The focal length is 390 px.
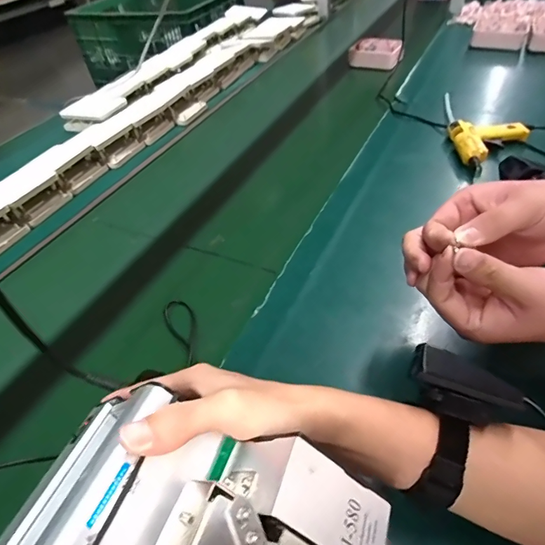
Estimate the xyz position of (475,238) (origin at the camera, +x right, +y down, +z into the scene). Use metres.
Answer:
(0.156, -0.026, 0.299)

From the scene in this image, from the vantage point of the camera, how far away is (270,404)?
0.784ft

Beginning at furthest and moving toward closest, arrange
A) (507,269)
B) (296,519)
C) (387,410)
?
(507,269) → (387,410) → (296,519)

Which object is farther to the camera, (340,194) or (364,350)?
(340,194)

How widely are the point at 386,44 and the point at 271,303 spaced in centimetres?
89.5

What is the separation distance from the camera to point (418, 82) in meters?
0.907

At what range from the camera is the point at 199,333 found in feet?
1.609

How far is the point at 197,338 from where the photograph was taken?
1.584 ft

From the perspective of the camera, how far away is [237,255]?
1.469m

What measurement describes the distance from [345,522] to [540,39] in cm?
124.0

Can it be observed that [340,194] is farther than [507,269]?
Yes

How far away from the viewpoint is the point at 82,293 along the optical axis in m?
0.648

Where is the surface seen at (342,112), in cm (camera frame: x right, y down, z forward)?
(21.4, -48.6, 118.6)

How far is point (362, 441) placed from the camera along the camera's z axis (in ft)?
0.830

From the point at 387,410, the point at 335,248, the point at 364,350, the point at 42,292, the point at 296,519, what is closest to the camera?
the point at 296,519

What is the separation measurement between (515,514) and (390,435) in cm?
10.5

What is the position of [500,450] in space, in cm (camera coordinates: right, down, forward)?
(15.4, 12.0, 26.3)

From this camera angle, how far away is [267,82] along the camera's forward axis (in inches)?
45.04

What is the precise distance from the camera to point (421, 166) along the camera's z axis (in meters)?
0.684

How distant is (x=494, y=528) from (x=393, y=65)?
103.9 cm

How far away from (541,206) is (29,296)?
65.8 cm

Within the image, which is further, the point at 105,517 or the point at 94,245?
the point at 94,245

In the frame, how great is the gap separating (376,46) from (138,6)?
1.653 meters
